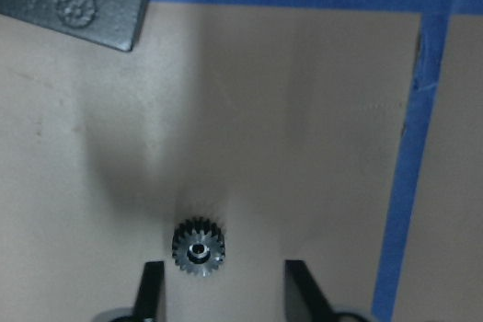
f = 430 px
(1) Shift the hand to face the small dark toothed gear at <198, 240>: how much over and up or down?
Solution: left by 0.4 in; up by 0.5 in
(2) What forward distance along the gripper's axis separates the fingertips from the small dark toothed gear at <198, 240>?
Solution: roughly 0.5 in
